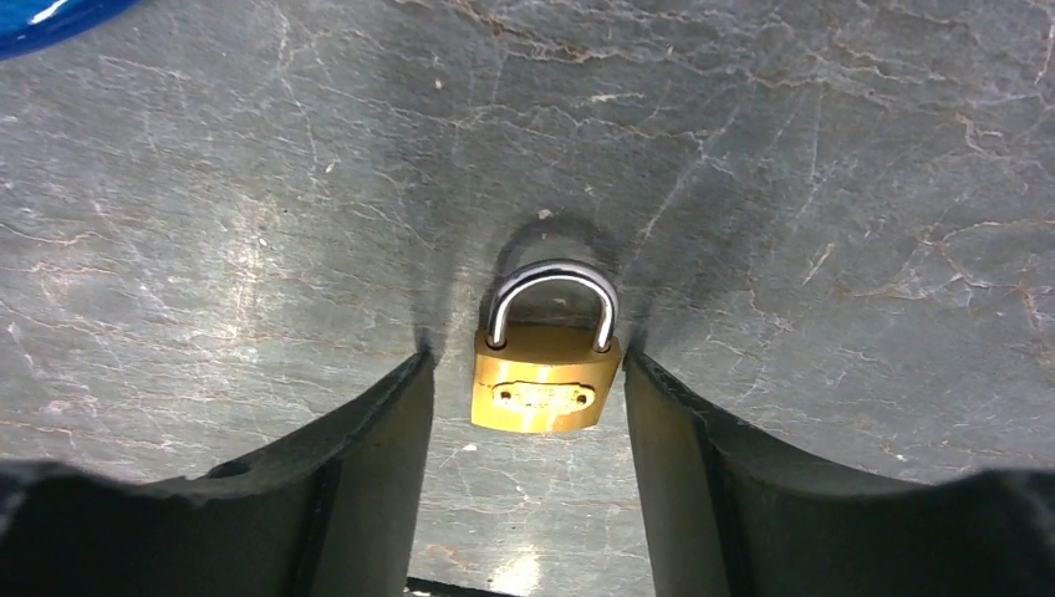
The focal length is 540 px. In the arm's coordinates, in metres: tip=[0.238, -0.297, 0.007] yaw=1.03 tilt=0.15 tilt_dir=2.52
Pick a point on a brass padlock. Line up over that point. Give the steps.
Brass padlock: pixel (548, 366)
Where the gripper would land: (528, 366)
Error right in the picture ≈ 0.005 m
Error up in the picture ≈ 0.013 m
Picture right, in the arm's axes = (cos(yaw), sin(yaw)) = (cos(1.03), sin(1.03)) = (0.515, 0.857)
Picture up, in the arm's axes = (-sin(yaw), cos(yaw)) = (-0.857, 0.515)
Move = error right × picture right + error up × picture up = 0.005 × (0.515, 0.857) + 0.013 × (-0.857, 0.515) = (-0.009, 0.011) m
New position = tip + move = (0.238, -0.297) + (-0.009, 0.011) = (0.229, -0.286) m
Length of the move = √((-0.009)² + 0.011²) = 0.014 m
Already lined up (within 0.02 m)? 0.014 < 0.02, so yes
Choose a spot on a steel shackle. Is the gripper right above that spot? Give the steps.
Steel shackle: pixel (548, 270)
Where the gripper would land: (528, 366)
Error right in the picture ≈ 0.005 m
Error up in the picture ≈ 0.037 m
Picture right, in the arm's axes = (cos(yaw), sin(yaw)) = (cos(1.03), sin(1.03)) = (0.515, 0.857)
Picture up, in the arm's axes = (-sin(yaw), cos(yaw)) = (-0.857, 0.515)
Move = error right × picture right + error up × picture up = 0.005 × (0.515, 0.857) + 0.037 × (-0.857, 0.515) = (-0.029, 0.023) m
New position = tip + move = (0.238, -0.297) + (-0.029, 0.023) = (0.209, -0.274) m
Length of the move = √((-0.029)² + 0.023²) = 0.037 m
Lined up (within 0.02 m)? 0.037 ≥ 0.02, so no
